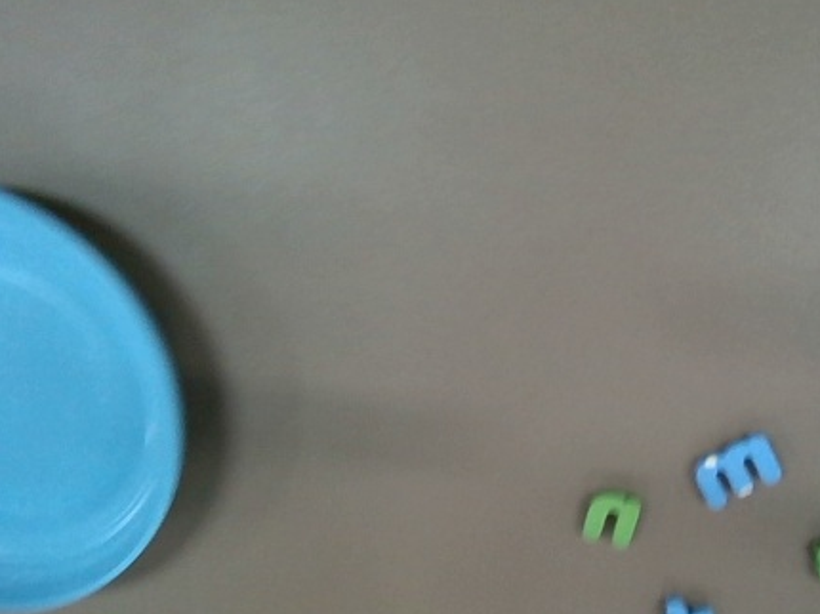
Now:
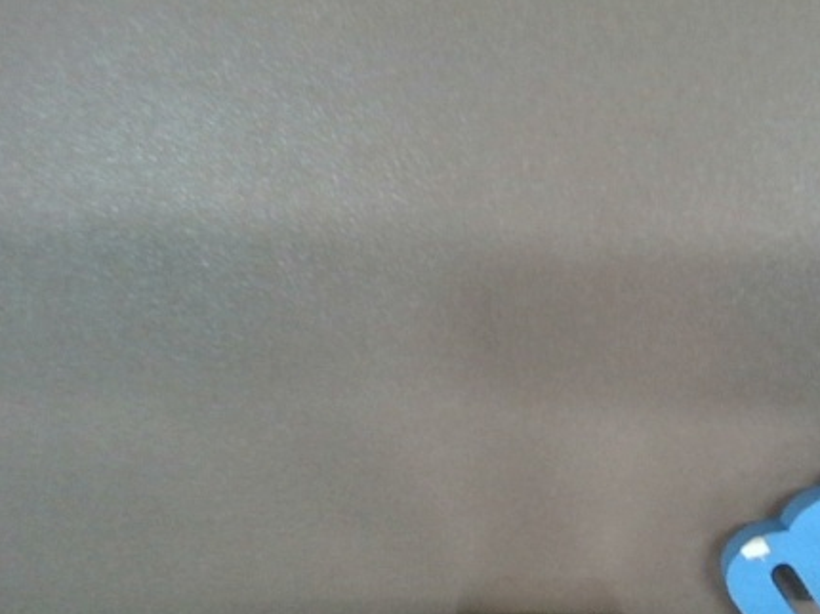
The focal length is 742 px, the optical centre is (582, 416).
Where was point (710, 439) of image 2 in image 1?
[696, 414]
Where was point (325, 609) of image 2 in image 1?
[516, 472]
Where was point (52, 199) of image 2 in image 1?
[429, 283]
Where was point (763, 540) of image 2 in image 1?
[714, 460]
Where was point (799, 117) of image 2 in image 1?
[748, 286]
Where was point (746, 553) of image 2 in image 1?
[706, 466]
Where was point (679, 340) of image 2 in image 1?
[688, 371]
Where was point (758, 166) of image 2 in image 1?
[728, 304]
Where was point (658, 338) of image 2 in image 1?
[679, 369]
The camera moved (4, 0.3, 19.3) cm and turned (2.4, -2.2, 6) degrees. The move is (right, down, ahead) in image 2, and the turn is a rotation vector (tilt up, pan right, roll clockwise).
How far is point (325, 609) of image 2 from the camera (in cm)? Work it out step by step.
Same point in image 1: (516, 472)
Lens distortion: small
Without the rotation = (516, 472) rotated by (-2.4, 2.2, -6) degrees = (552, 508)
Disparity in x = 552 − 325 = 227 px
Pixels from centre = 552 − 582 = -30 px
Depth = (focal length × move right − pixels from centre × move ahead) ÷ disparity = (742 × 4 − (-30) × 19.3) ÷ 227 = (2968 − (-579)) ÷ 227 = 3547 ÷ 227 = 15.6 cm
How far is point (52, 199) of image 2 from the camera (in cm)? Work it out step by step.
Same point in image 1: (429, 283)
Lens distortion: small
Without the rotation = (429, 283) rotated by (-2.4, 2.2, -6) degrees = (448, 331)
Disparity in x = 448 − 52 = 396 px
Pixels from centre = 448 − 582 = -134 px
Depth = (focal length × move right − pixels from centre × move ahead) ÷ disparity = (742 × 4 − (-134) × 19.3) ÷ 396 = (2968 − (-2586.2)) ÷ 396 = 5554.2 ÷ 396 = 14.0 cm
